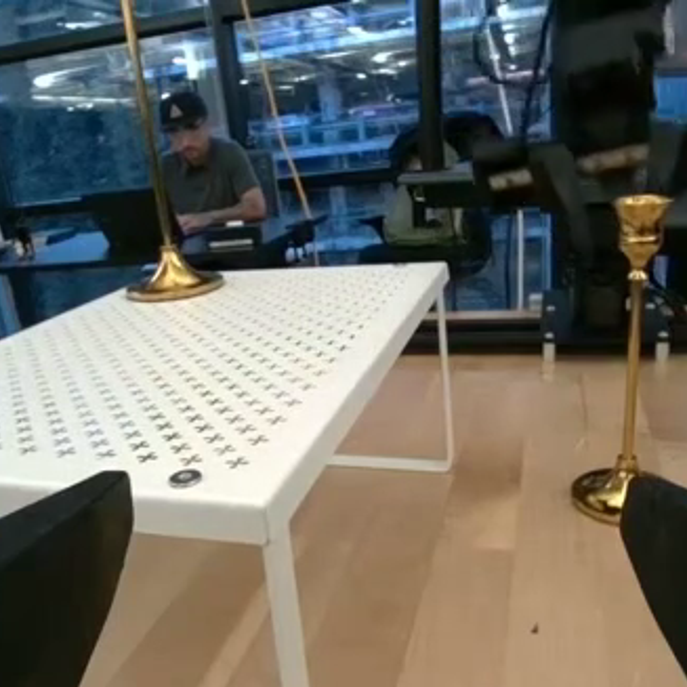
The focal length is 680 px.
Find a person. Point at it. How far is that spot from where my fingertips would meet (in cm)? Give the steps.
Where the fingertips would meet: at (374, 504), depth ~ 11.0 cm
Person: at (194, 171), depth ~ 281.1 cm
Forward = object depth - fingertip depth = 281.1 - 11.0 = 270.1 cm
Right of the fingertips ~ -49.3 cm
Down from the fingertips ~ -90.4 cm
Distance = sqrt(forward**2 + right**2 + down**2) = sqrt(270.1**2 + (-49.3)**2 + (-90.4)**2) = 289.1 cm
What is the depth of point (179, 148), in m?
2.828
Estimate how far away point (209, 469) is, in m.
0.207
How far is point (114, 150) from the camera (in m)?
3.378
